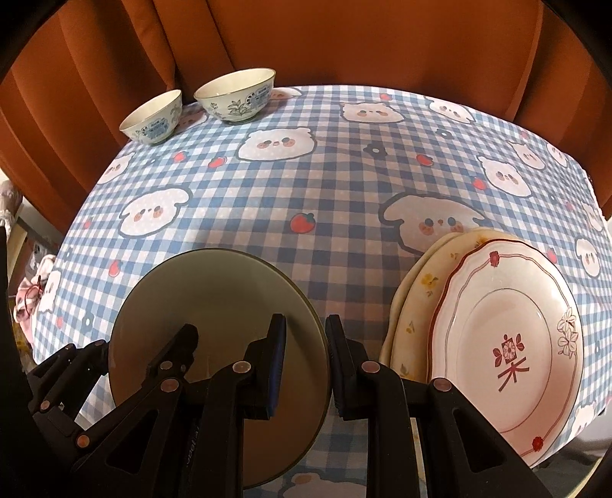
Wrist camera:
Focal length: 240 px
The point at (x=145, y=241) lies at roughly 22.3 centimeters from the camera.
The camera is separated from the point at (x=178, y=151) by 29.6 centimeters.
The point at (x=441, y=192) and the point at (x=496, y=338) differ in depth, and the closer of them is the point at (x=496, y=338).
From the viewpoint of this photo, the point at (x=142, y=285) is 11.4 centimeters away.
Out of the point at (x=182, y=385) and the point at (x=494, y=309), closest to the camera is the point at (x=182, y=385).
